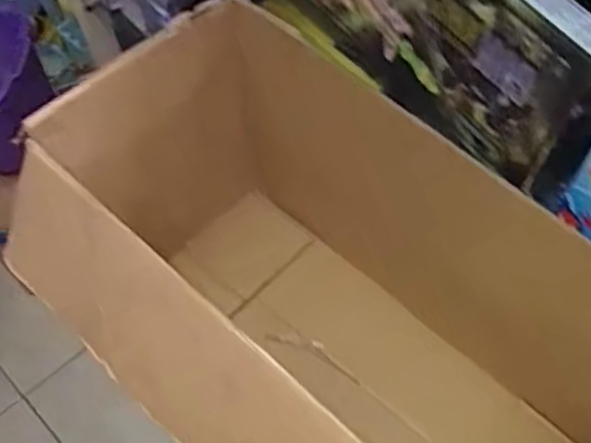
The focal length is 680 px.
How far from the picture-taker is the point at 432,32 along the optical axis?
2.524 feet

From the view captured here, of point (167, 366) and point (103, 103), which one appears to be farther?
point (103, 103)

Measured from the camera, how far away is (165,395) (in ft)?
2.005

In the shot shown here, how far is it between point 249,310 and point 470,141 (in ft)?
1.214

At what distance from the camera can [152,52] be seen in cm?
71.0

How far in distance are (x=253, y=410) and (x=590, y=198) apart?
1.337 ft

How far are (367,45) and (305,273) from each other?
12.14 inches

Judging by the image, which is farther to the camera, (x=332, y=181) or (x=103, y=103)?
(x=332, y=181)

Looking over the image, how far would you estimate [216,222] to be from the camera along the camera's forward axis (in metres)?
0.957

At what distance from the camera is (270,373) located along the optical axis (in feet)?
1.851

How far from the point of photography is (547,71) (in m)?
0.671

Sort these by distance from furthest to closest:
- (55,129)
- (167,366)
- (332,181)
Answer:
(332,181) → (55,129) → (167,366)

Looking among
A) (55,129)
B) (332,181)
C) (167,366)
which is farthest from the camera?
(332,181)

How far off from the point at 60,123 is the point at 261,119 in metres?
0.232

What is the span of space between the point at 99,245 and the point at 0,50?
97.7cm

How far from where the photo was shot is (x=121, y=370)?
24.47 inches

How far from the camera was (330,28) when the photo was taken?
96.9 cm

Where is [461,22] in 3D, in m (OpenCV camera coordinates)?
(0.175, -0.205, 0.731)

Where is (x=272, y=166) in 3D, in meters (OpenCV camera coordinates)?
(-0.029, -0.067, 0.892)

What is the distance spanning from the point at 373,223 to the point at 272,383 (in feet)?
1.245

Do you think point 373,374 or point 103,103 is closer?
point 103,103

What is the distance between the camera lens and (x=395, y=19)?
0.795 meters

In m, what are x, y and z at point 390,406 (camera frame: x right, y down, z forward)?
(0.130, 0.252, 0.893)
